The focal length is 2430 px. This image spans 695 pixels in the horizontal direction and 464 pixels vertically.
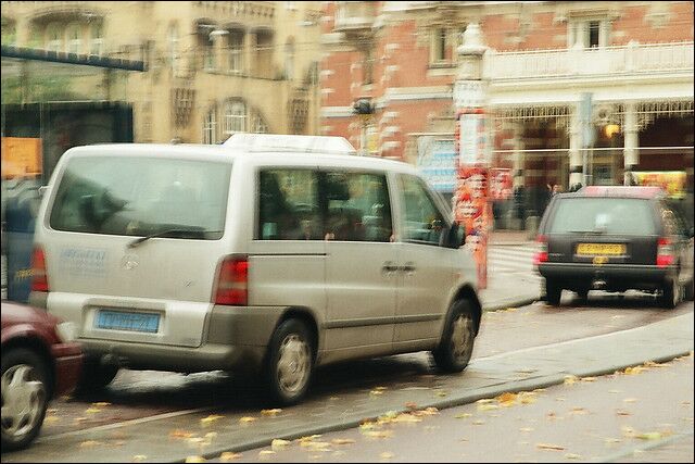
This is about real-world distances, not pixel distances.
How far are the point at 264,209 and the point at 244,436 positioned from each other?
2418 mm

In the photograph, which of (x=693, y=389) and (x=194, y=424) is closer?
(x=194, y=424)

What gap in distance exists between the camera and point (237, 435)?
1427cm

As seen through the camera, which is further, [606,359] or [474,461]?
[606,359]

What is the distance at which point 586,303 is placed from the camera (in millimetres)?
34228

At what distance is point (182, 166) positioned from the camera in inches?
636

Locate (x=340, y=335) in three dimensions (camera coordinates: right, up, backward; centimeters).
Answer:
(-5, -74, -1745)

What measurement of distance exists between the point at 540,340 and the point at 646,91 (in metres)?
50.9

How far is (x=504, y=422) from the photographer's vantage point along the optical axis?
51.7 feet

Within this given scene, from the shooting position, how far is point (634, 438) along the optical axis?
14819 mm

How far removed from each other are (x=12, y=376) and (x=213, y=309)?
2.46 m

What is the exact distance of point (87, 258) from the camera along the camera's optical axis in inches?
642

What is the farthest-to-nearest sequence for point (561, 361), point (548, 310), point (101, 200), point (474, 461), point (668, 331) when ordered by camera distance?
point (548, 310) > point (668, 331) > point (561, 361) > point (101, 200) > point (474, 461)

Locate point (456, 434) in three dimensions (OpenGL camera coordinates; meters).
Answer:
(0.67, -1.24, -14.86)

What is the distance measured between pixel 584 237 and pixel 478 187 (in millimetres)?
4145

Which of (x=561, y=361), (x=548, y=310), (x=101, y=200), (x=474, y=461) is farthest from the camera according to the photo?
(x=548, y=310)

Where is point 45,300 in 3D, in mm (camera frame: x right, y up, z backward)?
(-2057, -465, -16505)

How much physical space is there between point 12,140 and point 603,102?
52600mm

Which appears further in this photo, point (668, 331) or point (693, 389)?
point (668, 331)

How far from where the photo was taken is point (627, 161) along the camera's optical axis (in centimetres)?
7598

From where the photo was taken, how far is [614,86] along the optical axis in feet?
251

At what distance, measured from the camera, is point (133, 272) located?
52.7 feet

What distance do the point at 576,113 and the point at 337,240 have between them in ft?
197
